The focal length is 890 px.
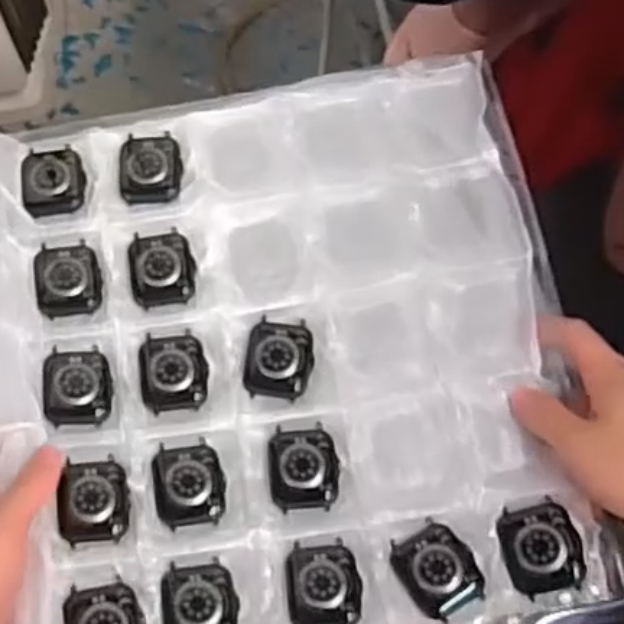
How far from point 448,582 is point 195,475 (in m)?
0.143

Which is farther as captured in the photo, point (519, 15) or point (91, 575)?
point (519, 15)

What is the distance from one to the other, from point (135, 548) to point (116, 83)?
0.748 m

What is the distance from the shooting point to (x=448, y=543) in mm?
460

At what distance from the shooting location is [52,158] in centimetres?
53.6

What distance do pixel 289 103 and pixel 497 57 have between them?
0.466 m

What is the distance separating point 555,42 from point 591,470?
1.935 ft

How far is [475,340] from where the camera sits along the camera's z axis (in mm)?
500

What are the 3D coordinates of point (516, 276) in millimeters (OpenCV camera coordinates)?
(113, -19, 504)

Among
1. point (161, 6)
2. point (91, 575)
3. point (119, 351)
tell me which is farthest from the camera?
point (161, 6)

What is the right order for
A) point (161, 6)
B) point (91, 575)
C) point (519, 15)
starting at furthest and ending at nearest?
point (161, 6) → point (519, 15) → point (91, 575)

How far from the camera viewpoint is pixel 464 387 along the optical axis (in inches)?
19.22

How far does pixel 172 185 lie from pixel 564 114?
54.1 centimetres

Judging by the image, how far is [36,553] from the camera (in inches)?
16.81

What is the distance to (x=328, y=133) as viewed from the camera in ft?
1.778

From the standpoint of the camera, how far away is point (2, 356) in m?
0.471

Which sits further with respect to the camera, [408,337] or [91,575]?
[408,337]

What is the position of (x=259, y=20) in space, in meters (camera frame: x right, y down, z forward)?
(-0.066, -0.351, 1.103)

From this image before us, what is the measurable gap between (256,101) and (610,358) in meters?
0.252

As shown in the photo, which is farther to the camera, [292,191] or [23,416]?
[292,191]

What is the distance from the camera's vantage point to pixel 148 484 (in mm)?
466

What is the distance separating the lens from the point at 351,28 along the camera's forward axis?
1100mm

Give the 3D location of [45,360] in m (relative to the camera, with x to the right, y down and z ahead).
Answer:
(-0.148, 0.027, 0.482)
